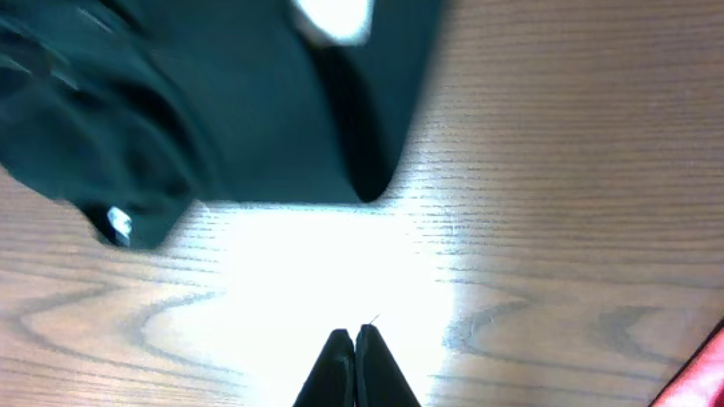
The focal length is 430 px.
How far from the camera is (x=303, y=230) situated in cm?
27.0

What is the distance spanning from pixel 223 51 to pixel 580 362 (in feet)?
0.97

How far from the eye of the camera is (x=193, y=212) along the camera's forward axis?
0.27 metres

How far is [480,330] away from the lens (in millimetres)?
288

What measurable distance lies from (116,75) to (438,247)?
21.4 cm

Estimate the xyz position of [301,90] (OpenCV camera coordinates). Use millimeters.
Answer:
(-33, -62, 236)

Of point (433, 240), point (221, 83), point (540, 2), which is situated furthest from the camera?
point (433, 240)

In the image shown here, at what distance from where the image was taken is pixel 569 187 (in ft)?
0.81

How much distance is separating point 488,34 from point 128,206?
0.23 meters

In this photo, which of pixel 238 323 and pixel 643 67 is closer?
pixel 643 67

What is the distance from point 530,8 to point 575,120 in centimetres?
6.3

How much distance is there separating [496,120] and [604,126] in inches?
2.21

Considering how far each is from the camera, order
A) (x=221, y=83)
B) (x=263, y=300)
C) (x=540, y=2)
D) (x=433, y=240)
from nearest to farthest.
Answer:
(x=540, y=2)
(x=221, y=83)
(x=433, y=240)
(x=263, y=300)

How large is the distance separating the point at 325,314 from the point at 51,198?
19.6 centimetres

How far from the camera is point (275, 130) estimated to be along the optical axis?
24.6 centimetres

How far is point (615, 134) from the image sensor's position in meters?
0.23

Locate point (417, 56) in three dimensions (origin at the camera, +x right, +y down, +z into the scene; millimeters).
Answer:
(29, -76, 225)

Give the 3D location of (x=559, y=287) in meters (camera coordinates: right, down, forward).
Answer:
(0.122, 0.052, 0.271)

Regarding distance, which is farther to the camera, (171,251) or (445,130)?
(171,251)

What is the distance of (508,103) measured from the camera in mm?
231

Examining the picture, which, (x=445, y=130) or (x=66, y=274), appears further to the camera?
(x=66, y=274)

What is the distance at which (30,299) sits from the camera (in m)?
0.31

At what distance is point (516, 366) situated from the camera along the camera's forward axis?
29.8 cm
